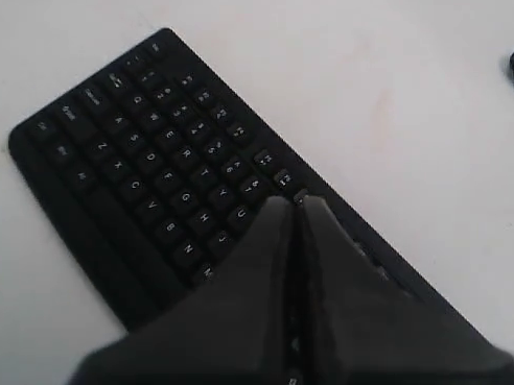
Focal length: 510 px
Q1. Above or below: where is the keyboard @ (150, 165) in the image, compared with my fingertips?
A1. above

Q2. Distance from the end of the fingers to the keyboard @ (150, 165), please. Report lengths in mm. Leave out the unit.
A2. 238

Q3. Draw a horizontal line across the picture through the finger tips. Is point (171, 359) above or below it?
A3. below

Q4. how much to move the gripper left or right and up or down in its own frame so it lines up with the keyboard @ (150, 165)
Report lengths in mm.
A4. left 88, down 75

